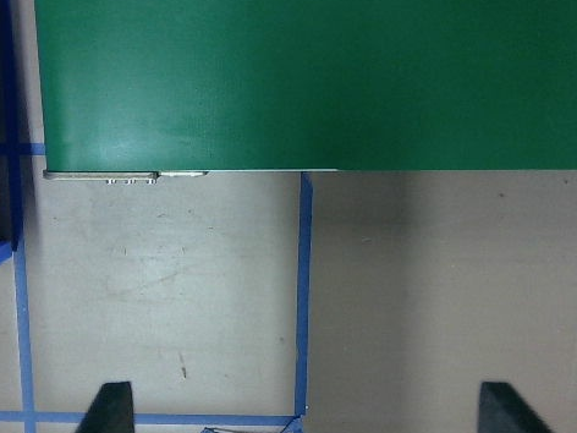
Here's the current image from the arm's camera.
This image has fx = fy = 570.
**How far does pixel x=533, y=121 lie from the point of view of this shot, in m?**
Around 0.392m.

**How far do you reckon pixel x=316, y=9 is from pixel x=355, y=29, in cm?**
That's roughly 2.9cm.

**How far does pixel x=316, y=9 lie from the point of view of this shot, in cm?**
Pixel x=316, y=9 sits about 37.1cm away.

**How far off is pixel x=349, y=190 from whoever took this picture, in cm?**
Looks like 46.8cm.

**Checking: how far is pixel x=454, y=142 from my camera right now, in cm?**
Approximately 39.2cm.

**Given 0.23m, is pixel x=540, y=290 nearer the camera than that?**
no

